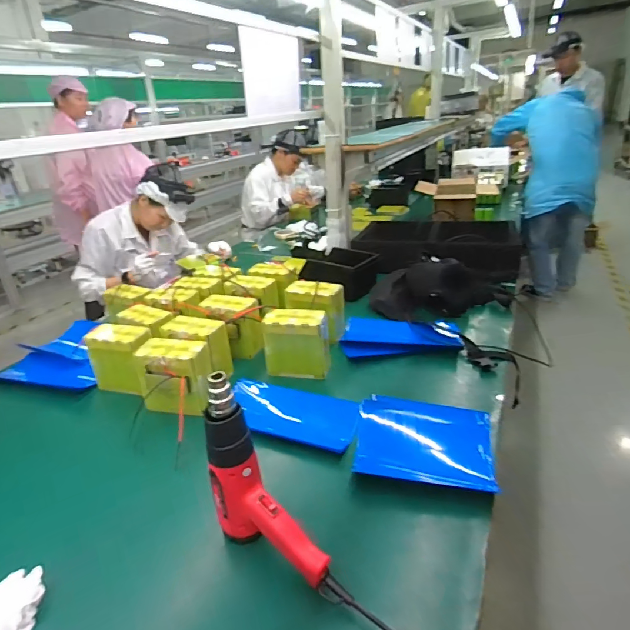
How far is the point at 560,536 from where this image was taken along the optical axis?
162.7cm

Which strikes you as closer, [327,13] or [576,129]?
[327,13]

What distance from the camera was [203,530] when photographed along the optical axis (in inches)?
29.54

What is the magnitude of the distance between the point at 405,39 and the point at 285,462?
2.18 meters

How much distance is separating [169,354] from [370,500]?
46.8cm

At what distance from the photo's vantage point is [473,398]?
0.97 metres

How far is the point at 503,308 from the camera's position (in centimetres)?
123.8

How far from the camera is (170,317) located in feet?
3.39

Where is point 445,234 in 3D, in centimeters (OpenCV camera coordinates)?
(57.2, -35.9, 189.5)

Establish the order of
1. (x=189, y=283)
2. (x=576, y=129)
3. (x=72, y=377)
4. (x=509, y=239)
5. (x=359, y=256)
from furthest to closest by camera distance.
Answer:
(x=576, y=129)
(x=509, y=239)
(x=359, y=256)
(x=189, y=283)
(x=72, y=377)

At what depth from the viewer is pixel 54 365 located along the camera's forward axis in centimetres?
107.7

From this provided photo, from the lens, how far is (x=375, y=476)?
71.9 centimetres

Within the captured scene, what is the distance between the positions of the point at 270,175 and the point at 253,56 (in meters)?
1.35

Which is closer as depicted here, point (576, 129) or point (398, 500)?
point (398, 500)

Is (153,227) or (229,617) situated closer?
(229,617)

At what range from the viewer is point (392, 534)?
65.2cm

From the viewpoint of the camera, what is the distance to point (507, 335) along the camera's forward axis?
1067 mm

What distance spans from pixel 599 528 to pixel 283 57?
6.017 feet

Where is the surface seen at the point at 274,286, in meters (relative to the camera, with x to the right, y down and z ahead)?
(-0.118, -0.084, 1.199)

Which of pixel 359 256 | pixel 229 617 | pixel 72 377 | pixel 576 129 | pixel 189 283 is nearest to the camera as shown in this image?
pixel 229 617

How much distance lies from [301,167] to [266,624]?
2354 millimetres

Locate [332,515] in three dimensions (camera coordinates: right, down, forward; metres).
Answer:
(0.026, 0.314, 0.682)

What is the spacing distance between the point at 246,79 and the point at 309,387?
0.76 m
